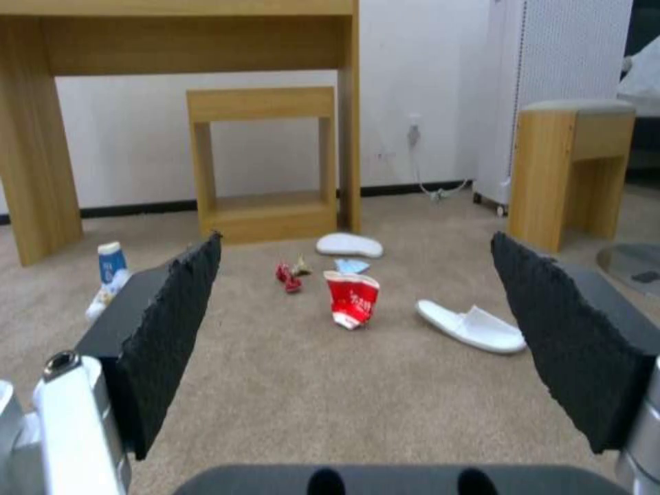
Checking: how far is pixel [253, 137] from my camera right now?
197 centimetres
Please report the distance between the lens and pixel [559, 282].
9 centimetres
If I'm looking through this camera, how far away is pixel [26, 166]?
132 centimetres
Report the depth difference of pixel [644, 69] with respect to pixel [635, 324].
201 centimetres
What's the z-distance of pixel [445, 245] from the camera?
136 centimetres
Pixel [635, 324] to pixel [644, 69], how far?
292 centimetres
Is the separation between pixel [487, 376] and the camera under 120 centimetres?
yes
